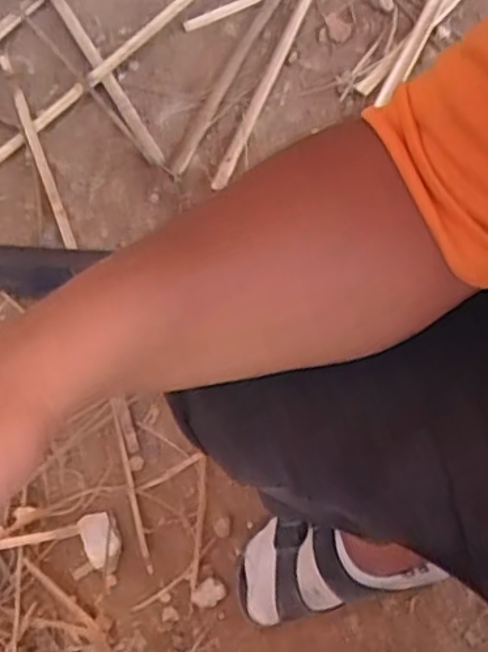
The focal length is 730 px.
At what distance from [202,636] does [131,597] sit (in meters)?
0.087

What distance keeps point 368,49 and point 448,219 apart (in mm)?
772

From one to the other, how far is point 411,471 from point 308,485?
59mm

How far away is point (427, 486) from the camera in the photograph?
41.5 cm

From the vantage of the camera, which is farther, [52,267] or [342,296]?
[52,267]

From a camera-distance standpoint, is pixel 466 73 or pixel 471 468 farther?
pixel 471 468

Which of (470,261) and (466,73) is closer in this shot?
(466,73)

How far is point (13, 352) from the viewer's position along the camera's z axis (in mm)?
286

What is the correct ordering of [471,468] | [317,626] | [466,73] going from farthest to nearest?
1. [317,626]
2. [471,468]
3. [466,73]

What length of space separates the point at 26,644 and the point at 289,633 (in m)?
0.276

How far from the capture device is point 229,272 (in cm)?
32.2

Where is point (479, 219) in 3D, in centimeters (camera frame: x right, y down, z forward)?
(11.3, -5.1, 34.4)

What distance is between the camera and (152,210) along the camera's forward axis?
0.988 meters

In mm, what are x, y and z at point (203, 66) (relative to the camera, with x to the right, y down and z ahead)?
(-60, -383, 1059)

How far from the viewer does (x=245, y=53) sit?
1.053 metres

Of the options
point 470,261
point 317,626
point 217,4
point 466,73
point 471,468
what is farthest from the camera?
point 217,4

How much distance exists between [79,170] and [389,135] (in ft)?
2.415

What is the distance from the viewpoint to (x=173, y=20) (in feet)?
3.563

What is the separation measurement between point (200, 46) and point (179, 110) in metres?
0.128

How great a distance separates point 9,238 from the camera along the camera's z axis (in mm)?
1004

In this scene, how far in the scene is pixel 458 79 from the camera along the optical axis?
1.083ft

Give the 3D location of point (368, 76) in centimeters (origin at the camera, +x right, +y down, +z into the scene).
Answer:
(17.6, -35.2, 100.8)

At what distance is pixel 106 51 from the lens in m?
1.095
